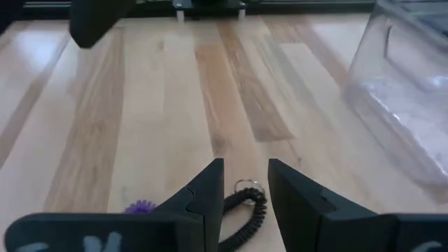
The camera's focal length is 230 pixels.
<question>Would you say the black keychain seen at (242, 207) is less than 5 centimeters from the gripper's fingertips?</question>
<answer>no</answer>
